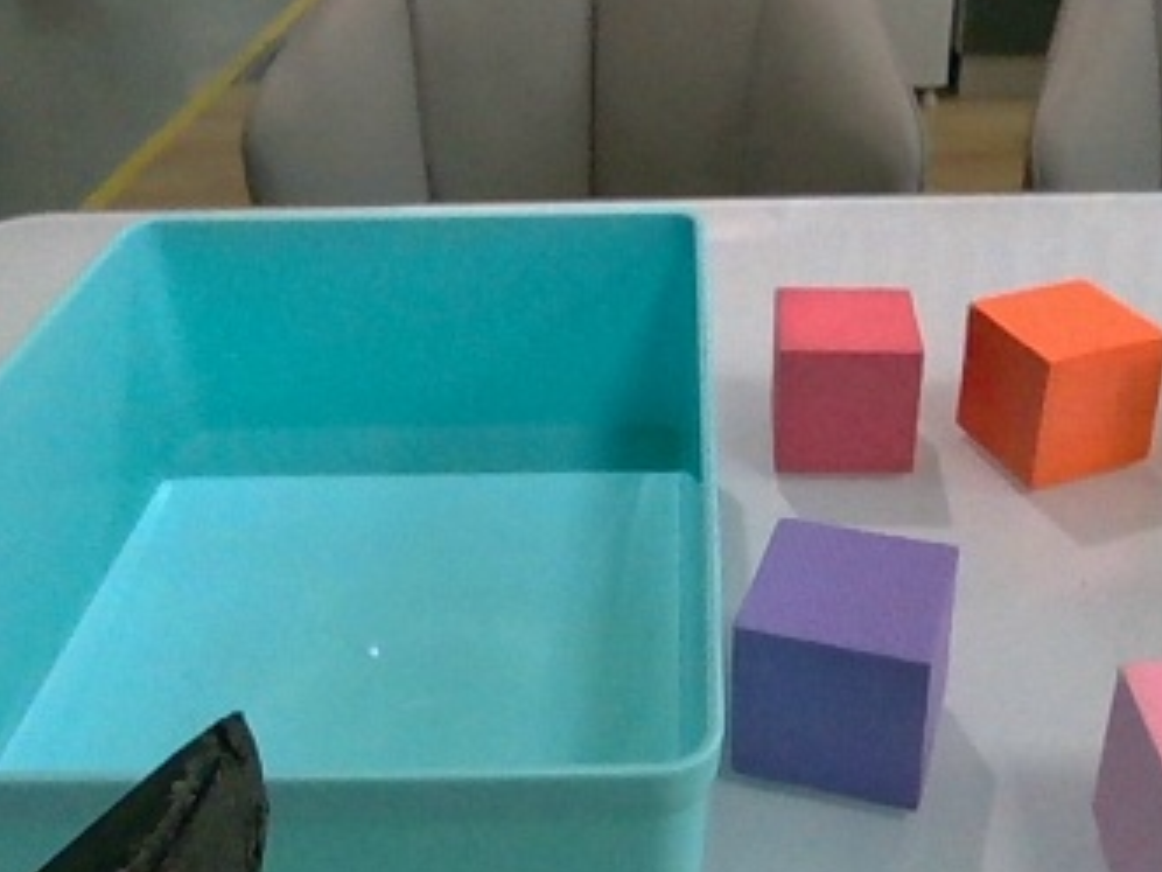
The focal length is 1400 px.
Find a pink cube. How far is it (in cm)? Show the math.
Location: (852, 351)
Endpoints: (848, 288), (848, 471)
Size in the image = 471 − 288 = 183 px
Physical size ≈ 7.7 cm
Depth = focal length × physical size / size in the image = 1400 × 7.7 / 183 = 58.9 cm
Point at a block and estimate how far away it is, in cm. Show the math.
Location: (845, 618)
Endpoints: (816, 788), (862, 530)
Size in the image = √((862 − 816)² + (788 − 530)²) = 262 px
Physical size ≈ 8.0 cm
Depth = focal length × physical size / size in the image = 1400 × 8.0 / 262 = 42.7 cm
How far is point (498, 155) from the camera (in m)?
1.08
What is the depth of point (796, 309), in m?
0.59
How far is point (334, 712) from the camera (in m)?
0.47
